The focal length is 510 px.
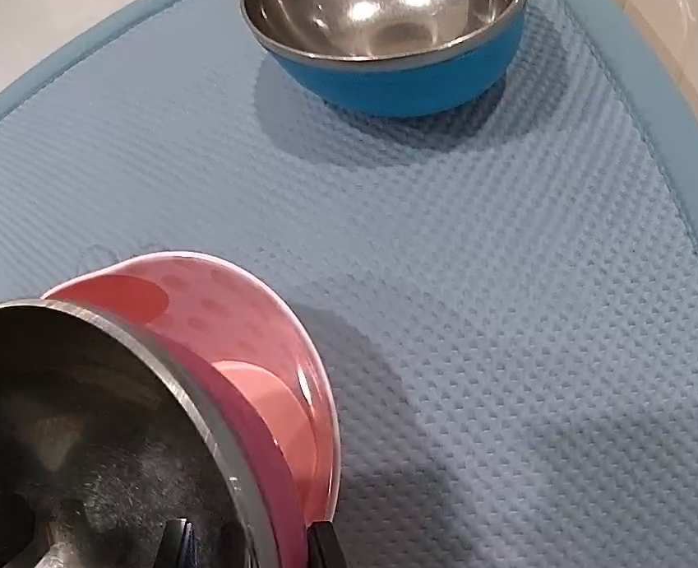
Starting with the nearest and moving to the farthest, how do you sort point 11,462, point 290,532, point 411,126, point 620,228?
point 290,532, point 11,462, point 620,228, point 411,126

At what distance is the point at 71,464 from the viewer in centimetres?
13.9

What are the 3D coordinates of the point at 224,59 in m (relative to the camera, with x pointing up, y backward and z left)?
(0.120, -0.242, 0.057)

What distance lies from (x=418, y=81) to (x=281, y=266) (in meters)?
0.09

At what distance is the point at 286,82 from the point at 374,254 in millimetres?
99

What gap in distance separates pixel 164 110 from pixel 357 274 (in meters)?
0.14

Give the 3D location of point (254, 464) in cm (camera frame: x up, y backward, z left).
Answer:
(-3.5, -9.2, 1.8)

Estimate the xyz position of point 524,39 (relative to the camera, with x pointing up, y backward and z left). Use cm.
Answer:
(11.3, -20.2, -8.3)

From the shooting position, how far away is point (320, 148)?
0.21 m

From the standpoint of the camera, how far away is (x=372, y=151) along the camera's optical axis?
19.9 centimetres

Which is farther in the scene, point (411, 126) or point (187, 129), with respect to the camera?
point (187, 129)

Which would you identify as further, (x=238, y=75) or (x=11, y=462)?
(x=238, y=75)

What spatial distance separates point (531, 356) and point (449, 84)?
9.3cm

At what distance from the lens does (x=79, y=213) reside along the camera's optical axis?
23.9cm

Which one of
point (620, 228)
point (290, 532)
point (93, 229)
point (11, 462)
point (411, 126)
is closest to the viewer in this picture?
point (290, 532)

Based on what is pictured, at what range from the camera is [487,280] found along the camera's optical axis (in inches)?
6.75

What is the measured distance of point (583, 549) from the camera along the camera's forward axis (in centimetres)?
13.3

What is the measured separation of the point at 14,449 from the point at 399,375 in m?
0.13

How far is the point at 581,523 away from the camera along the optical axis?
0.14m

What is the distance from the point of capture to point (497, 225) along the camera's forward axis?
17.7 centimetres

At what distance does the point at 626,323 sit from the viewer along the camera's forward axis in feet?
0.50

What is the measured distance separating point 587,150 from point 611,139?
0.041ft

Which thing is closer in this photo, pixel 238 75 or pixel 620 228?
pixel 620 228
